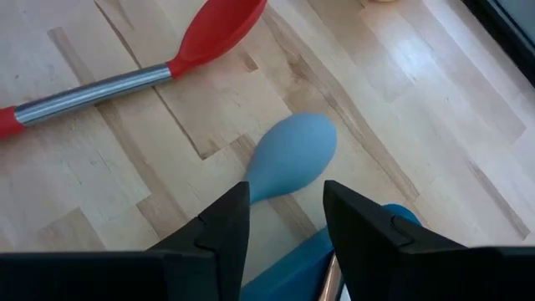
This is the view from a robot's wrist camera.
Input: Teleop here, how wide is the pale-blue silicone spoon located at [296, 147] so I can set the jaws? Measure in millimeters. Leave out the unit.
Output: 56
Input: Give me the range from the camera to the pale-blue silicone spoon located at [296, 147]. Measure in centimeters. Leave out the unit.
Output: 22.3
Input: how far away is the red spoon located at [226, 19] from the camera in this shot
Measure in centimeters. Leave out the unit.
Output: 21.2
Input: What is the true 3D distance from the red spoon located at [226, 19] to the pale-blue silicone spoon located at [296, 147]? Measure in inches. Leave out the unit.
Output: 4.5
